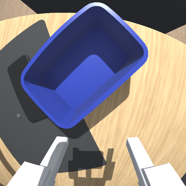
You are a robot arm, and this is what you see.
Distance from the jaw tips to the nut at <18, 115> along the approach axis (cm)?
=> Around 11.2 cm to go.
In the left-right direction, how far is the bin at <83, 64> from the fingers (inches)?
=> Maybe 1.1 in left.
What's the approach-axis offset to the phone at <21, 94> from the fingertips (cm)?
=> Close to 10.4 cm.
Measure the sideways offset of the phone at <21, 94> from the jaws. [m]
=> 0.179 m left or so.
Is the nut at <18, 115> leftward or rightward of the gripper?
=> left
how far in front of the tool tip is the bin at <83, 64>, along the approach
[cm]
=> Something like 10.8 cm.
